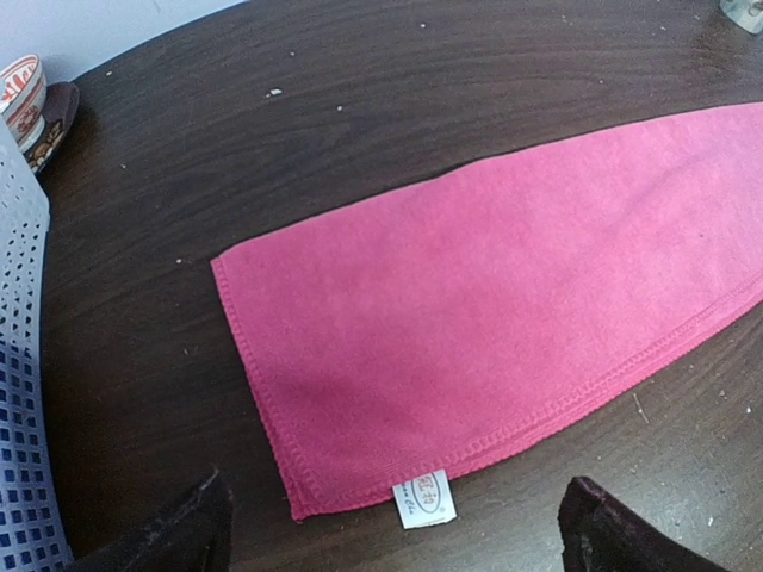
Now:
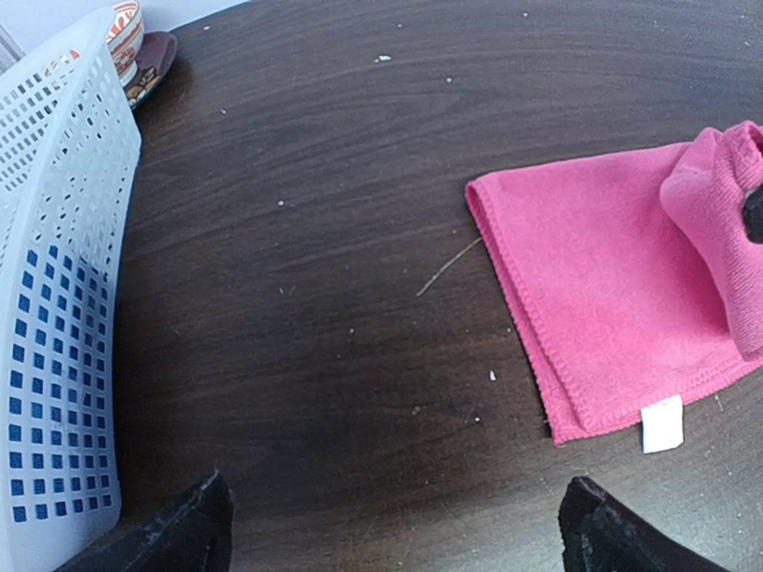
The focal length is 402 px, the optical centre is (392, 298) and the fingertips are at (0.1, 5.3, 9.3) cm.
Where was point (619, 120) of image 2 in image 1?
[521, 129]
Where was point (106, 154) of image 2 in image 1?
[12, 225]
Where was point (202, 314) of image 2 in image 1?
[118, 379]
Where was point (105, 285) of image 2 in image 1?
[27, 360]
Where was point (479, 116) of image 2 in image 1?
[370, 144]
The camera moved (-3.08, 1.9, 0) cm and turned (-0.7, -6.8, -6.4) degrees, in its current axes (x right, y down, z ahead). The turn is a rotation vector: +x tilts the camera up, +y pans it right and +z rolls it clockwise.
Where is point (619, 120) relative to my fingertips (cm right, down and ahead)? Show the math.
Same point in image 1: (521, 129)
Lens distortion: too large to triangulate
Depth by eye ≈ 22.7 cm
Right of the camera ≈ 15.6 cm
Down from the camera ≈ -12.2 cm
Offset = (right, down, depth) - fingertips = (15.6, -12.2, 22.7) - (0.1, 5.3, 9.3) = (15.5, -17.5, 13.4) cm
Between the fingers? no
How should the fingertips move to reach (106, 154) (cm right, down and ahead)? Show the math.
Same point in image 1: (12, 225)
Lens distortion: large, but it has little effect on this depth
Without the rotation = (12, 225) rotated by (0.7, 6.8, 6.4) degrees = (102, 191)
Shift in y = 191 - 154 = 37 px
Pixels from centre = 191 - 298 = -107 px
Depth = (focal length × move down - pixels from centre × move ahead) / shift = (402 × 1.9 - (-107) × 0) / 37 = (763.8 - 0) / 37 = 763.8 / 37 = 20.6 cm
Right of the camera ≈ -18.7 cm
Down from the camera ≈ -9.4 cm
Offset = (right, down, depth) - fingertips = (-18.7, -9.4, 20.6) - (0.1, 5.3, 9.3) = (-18.8, -14.7, 11.3) cm
Between the fingers? no
